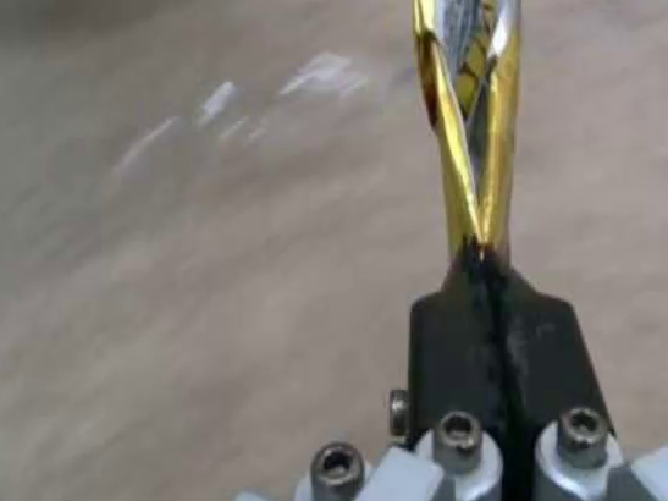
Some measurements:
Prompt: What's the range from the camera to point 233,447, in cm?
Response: 25 centimetres

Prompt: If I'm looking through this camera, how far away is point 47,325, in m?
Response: 0.28 metres

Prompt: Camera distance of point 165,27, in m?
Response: 0.42 metres

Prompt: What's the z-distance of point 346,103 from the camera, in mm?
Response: 388 millimetres

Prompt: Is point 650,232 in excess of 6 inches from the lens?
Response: Yes

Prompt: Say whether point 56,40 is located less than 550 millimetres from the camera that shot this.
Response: Yes

